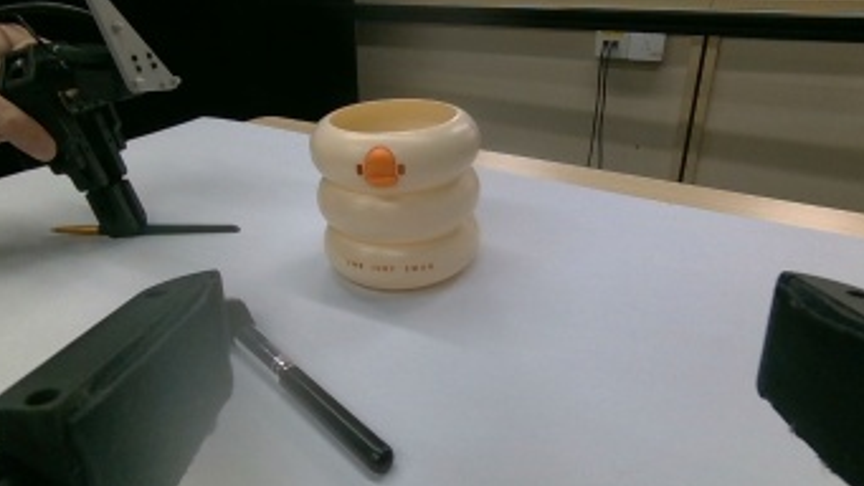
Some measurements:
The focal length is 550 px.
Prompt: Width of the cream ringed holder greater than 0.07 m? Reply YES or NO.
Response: YES

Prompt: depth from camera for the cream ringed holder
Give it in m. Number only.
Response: 0.30

